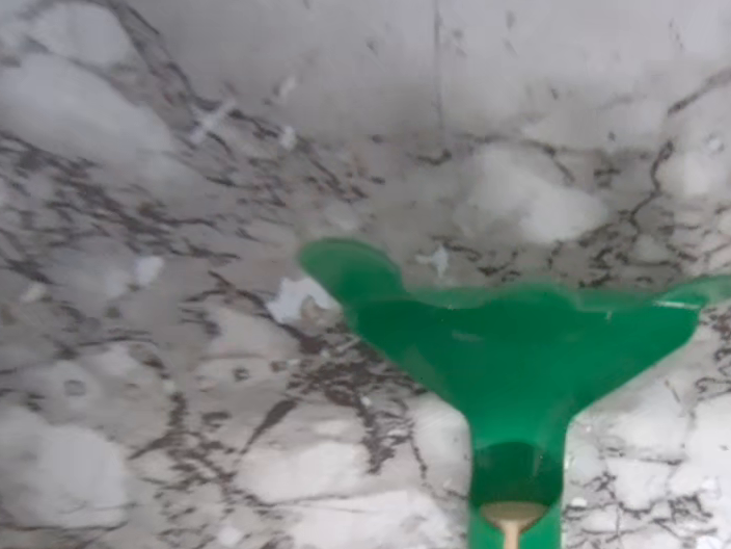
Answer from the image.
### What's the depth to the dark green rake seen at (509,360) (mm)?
Close to 129 millimetres.

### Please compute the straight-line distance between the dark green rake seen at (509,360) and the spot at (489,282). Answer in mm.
My estimate is 20 millimetres.

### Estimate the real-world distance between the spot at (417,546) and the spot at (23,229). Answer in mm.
Around 99 millimetres.

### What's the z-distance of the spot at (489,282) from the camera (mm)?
Roughly 144 millimetres.

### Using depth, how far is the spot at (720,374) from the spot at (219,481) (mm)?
Around 109 millimetres.

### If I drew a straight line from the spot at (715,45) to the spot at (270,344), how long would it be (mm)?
Roughly 106 millimetres in a straight line.

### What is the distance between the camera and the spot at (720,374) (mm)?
Depth: 136 millimetres.

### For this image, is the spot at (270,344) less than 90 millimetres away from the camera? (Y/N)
N

